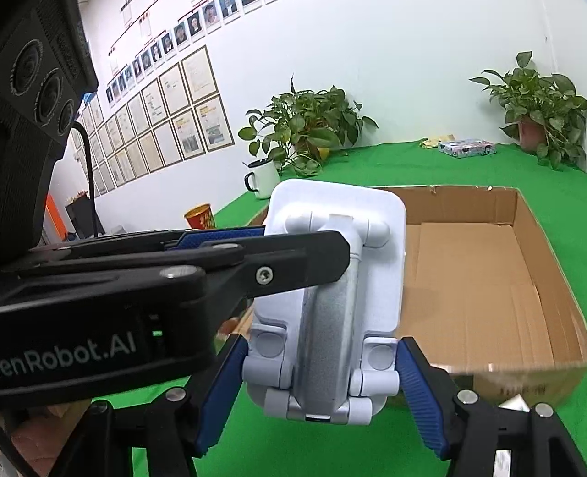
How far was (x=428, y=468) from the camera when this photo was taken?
0.489ft

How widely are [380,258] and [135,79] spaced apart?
232.9 cm

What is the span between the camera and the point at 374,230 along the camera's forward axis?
0.361 ft

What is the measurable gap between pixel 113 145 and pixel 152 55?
107.1 centimetres

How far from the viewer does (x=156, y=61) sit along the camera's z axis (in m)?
1.476

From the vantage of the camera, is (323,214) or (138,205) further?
(138,205)

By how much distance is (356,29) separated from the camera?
93.6cm

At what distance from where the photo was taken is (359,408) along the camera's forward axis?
0.312ft

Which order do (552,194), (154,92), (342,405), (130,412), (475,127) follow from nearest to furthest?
(130,412) < (342,405) < (552,194) < (475,127) < (154,92)

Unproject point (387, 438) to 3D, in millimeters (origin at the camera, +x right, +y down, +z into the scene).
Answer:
(78, 171, 186)

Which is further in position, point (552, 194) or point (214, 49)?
point (214, 49)

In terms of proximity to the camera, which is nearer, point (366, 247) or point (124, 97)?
point (366, 247)

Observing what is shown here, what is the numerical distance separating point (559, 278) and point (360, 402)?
26.1 cm

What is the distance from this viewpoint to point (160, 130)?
70.63 inches

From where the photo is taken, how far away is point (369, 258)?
0.375 ft

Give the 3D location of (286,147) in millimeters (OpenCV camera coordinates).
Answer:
(-34, -363, 1087)

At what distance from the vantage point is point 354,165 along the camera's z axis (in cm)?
94.8

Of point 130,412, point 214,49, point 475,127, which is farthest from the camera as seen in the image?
point 214,49

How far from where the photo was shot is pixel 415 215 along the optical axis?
46.4cm

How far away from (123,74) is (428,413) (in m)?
2.548

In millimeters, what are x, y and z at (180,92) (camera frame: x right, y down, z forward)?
(-742, -945, 1537)

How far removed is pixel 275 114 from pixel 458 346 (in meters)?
1.138

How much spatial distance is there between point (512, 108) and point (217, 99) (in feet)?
4.766
